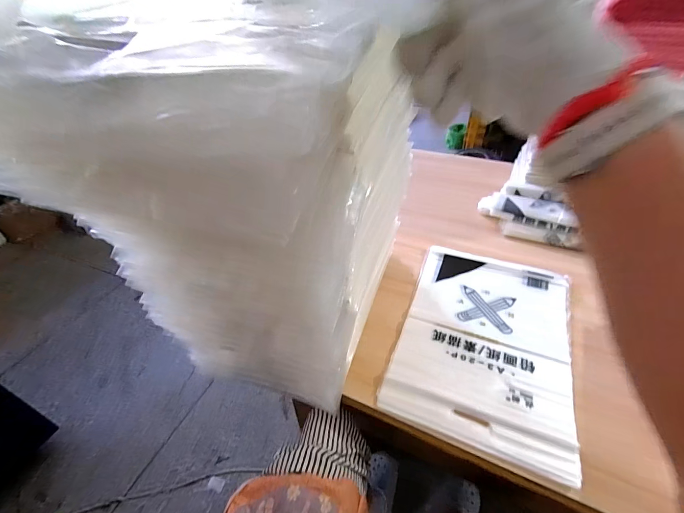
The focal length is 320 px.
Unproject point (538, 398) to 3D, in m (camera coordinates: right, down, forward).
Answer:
(0.364, 0.263, 0.593)

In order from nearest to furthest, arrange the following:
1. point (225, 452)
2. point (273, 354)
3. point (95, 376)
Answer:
point (273, 354) → point (225, 452) → point (95, 376)

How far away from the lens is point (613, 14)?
798 mm

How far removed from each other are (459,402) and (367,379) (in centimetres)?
17.6

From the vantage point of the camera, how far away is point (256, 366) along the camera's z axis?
61.6cm

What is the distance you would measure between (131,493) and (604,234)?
177.0 cm

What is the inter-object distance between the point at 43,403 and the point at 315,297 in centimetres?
209.2

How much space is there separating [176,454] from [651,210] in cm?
172.7

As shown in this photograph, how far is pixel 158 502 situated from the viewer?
4.004 ft

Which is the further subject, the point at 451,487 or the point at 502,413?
the point at 451,487

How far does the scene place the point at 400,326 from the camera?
74.3 cm

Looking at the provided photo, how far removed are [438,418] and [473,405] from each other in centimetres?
7.1

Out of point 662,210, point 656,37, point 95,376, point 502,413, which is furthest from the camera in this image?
point 95,376

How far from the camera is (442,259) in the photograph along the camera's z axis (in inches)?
35.81

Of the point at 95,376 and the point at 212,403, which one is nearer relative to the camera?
the point at 212,403

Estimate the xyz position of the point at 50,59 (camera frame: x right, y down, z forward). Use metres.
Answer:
(-0.153, -0.103, 0.168)

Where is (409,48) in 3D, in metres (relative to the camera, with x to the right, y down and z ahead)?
(0.037, -0.114, 0.175)

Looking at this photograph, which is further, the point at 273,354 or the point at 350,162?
the point at 273,354

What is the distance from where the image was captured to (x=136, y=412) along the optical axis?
158.6 cm

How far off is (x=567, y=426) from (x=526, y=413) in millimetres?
61

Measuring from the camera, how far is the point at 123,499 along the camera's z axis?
1271 millimetres

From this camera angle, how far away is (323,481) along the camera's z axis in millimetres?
530

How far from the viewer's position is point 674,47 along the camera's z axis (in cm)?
77.0
